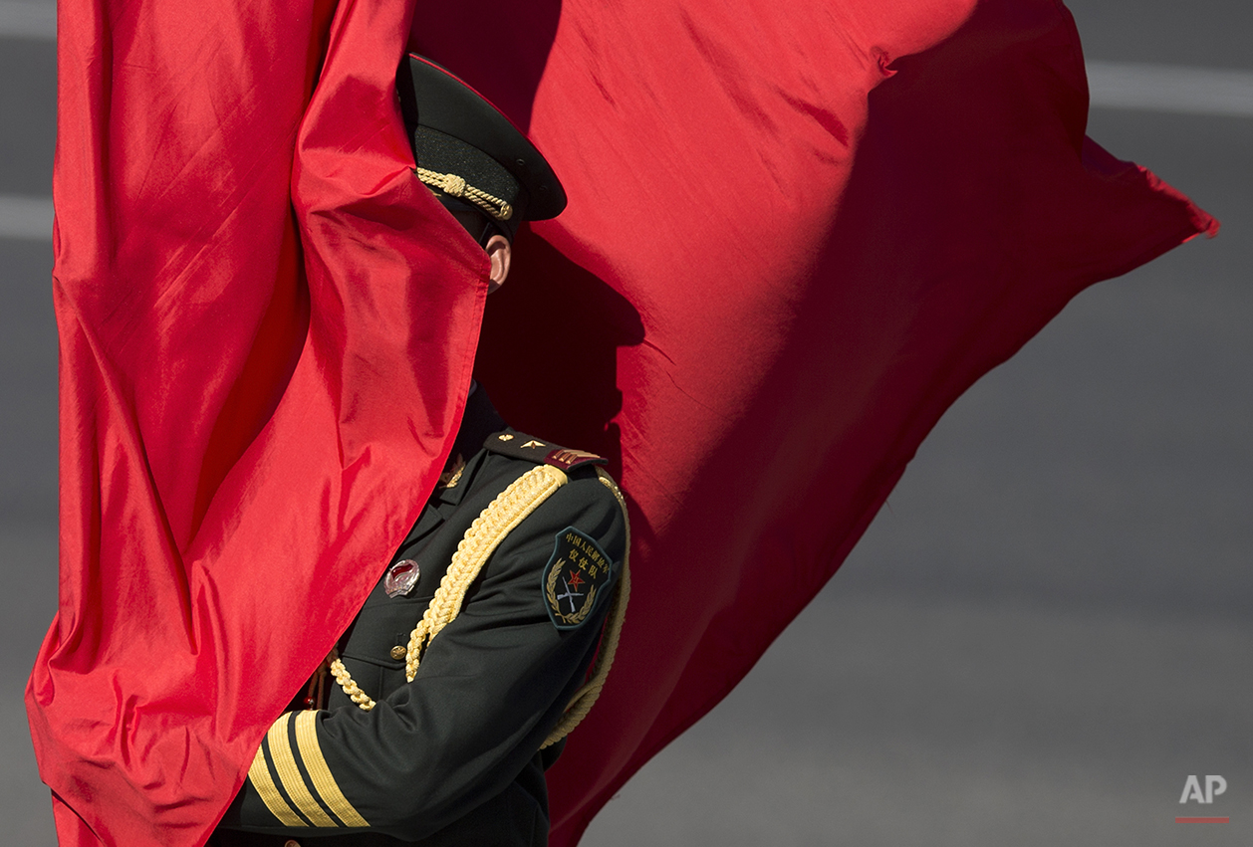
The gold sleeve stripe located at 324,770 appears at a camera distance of 206.0 centimetres.
